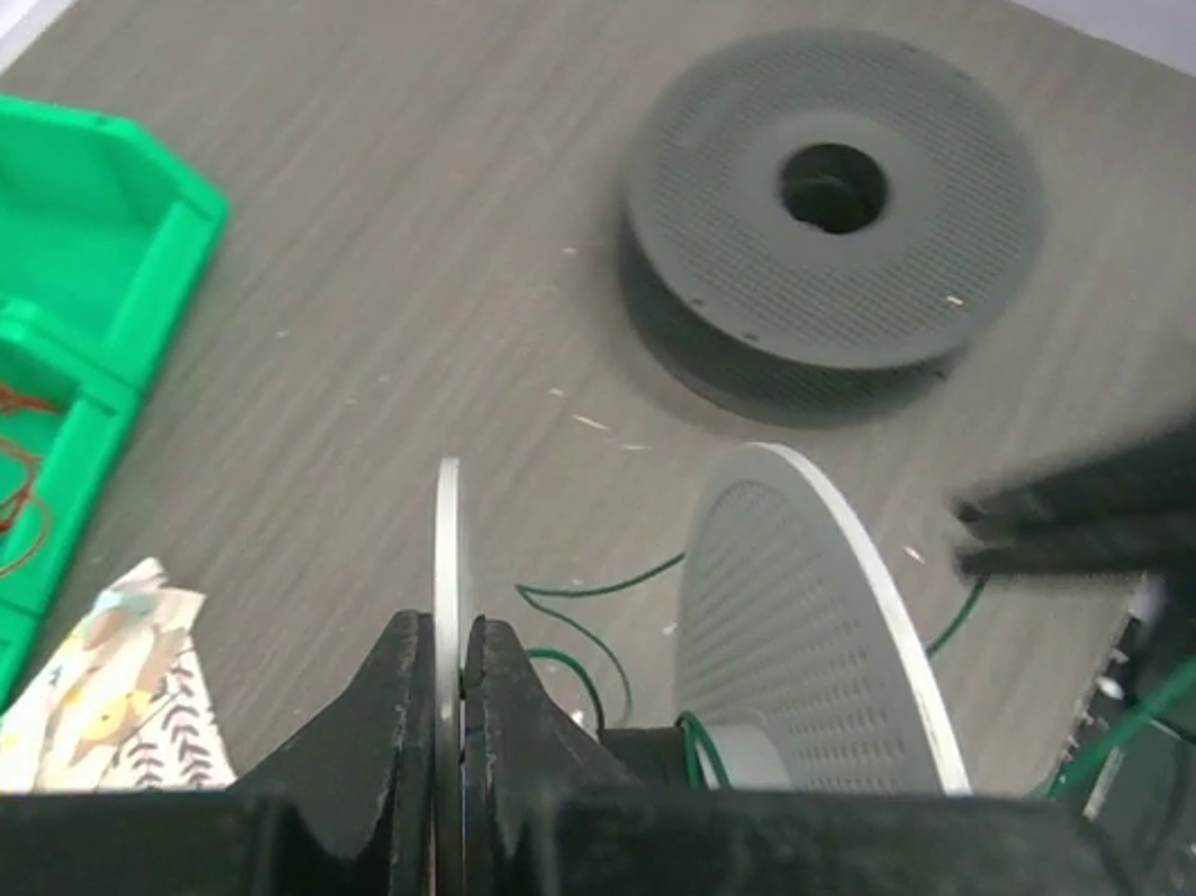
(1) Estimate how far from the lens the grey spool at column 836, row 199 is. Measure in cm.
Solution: 49.3 centimeters
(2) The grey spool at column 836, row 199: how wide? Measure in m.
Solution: 0.189 meters
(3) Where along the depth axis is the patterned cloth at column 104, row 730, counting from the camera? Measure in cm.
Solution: 45.7 centimeters
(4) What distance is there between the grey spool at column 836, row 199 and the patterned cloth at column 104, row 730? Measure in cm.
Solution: 44.4 centimeters
